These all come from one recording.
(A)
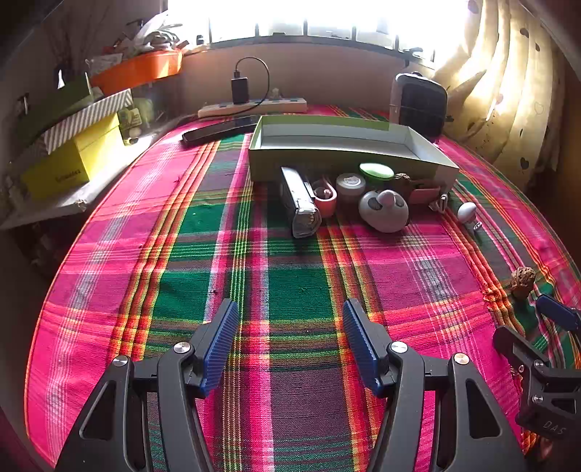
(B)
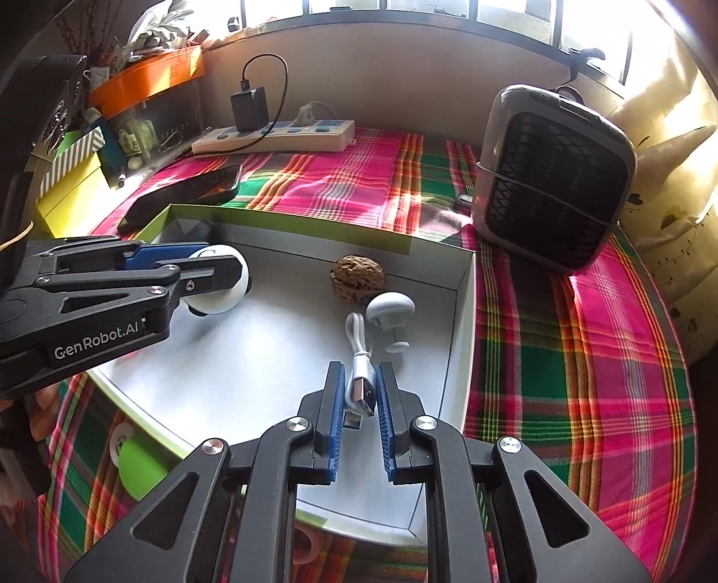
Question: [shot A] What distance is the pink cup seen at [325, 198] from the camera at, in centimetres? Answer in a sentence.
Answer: The range from the camera to the pink cup seen at [325, 198] is 17.9 centimeters.

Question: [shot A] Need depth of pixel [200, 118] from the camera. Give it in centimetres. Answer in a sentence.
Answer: In camera coordinates, pixel [200, 118] has a depth of 42.4 centimeters.

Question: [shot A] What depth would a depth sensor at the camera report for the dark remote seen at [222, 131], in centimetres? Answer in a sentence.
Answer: The distance between the lens and the dark remote seen at [222, 131] is 31.7 centimeters.

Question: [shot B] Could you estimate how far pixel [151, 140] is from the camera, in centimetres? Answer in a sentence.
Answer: The distance between the lens and pixel [151, 140] is 34.9 centimeters.

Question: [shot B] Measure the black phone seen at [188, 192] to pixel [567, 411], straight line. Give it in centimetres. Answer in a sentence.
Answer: The segment joining the black phone seen at [188, 192] and pixel [567, 411] has a length of 38.3 centimeters.

